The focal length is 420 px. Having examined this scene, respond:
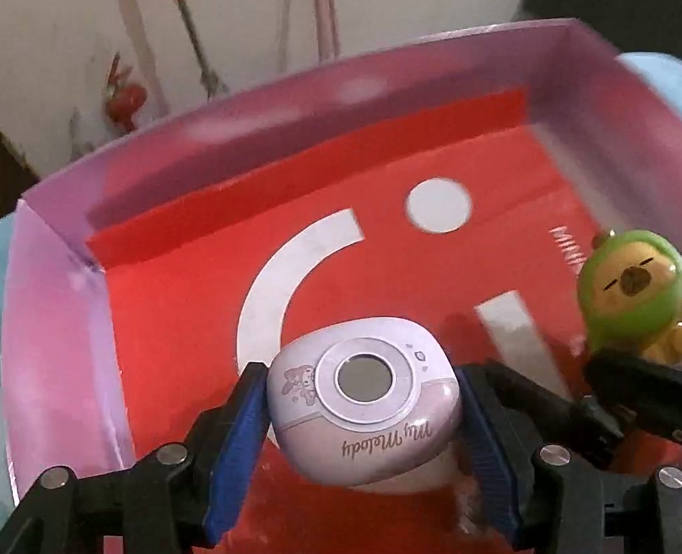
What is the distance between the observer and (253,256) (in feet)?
0.666

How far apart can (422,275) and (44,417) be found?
179 millimetres

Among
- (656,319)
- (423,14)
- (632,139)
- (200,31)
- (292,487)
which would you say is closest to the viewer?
(656,319)

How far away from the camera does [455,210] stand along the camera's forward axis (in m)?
0.204

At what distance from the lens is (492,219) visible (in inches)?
7.89

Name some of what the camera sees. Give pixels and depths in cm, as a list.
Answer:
- pink box [54,323]: 15.9 cm

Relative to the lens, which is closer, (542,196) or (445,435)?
(445,435)

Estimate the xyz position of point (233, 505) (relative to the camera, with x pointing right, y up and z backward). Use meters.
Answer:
(-0.023, -0.048, -0.077)

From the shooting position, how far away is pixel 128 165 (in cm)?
17.1

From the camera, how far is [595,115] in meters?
0.197

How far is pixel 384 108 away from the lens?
0.199m

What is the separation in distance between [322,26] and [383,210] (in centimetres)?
108.3

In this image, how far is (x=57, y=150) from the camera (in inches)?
42.69

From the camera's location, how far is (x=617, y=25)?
83.4 cm

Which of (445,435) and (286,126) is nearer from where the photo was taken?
(445,435)

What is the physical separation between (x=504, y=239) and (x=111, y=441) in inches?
8.41

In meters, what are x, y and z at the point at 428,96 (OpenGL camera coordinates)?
(0.045, 0.095, -0.202)

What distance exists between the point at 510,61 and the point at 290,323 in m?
0.184
